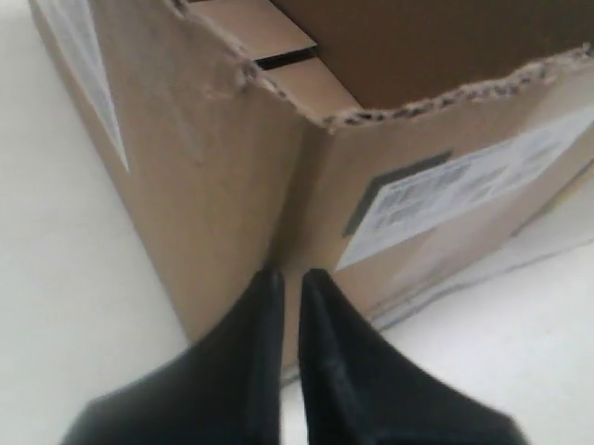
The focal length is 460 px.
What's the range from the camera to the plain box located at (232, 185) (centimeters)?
about 13.0 cm
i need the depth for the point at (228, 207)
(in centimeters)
about 13.9 cm
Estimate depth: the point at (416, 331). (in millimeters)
about 275 mm
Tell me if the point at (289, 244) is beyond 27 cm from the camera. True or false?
false
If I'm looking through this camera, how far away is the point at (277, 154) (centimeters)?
about 10.3 cm
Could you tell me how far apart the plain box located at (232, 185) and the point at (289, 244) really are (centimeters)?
about 2.4 cm
